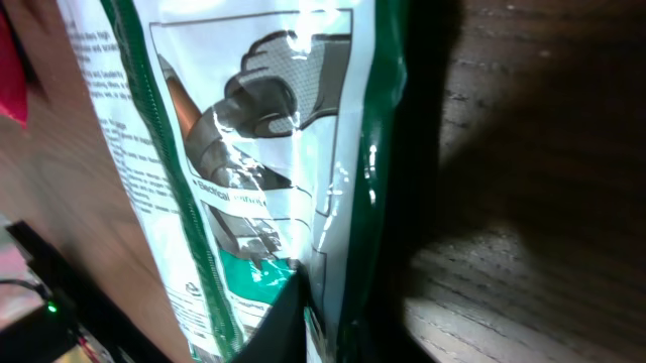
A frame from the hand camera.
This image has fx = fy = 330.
> What's the camera's distance to pixel (640, 108)? Roughly is fine.
5 cm
> How far does the camera sit from pixel (130, 56)? Roughly is fine.
9 cm
> How far away from the viewer does pixel (560, 331) sit? Roughly is fine.
7 cm
